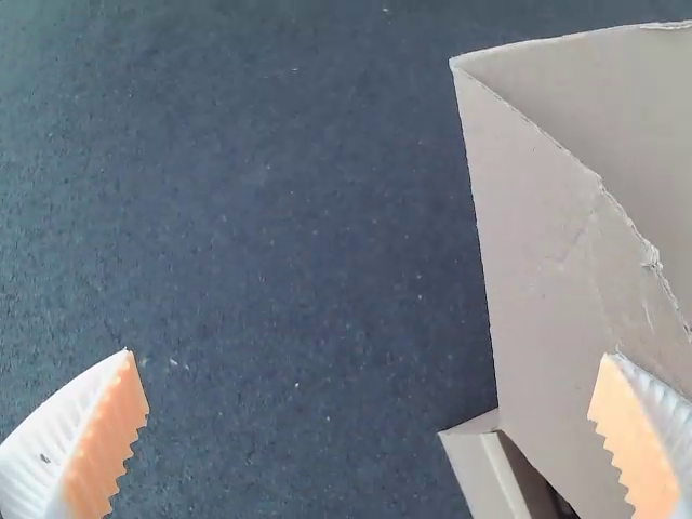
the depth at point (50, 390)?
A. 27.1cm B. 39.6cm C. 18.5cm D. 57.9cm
A. 27.1cm
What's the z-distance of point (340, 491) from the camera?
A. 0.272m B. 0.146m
A. 0.272m
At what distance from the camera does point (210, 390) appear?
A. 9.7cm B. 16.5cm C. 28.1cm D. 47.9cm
C. 28.1cm
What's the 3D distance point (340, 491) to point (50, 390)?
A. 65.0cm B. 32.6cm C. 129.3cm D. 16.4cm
D. 16.4cm
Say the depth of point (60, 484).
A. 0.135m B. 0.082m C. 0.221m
B. 0.082m
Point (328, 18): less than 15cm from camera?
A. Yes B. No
B. No
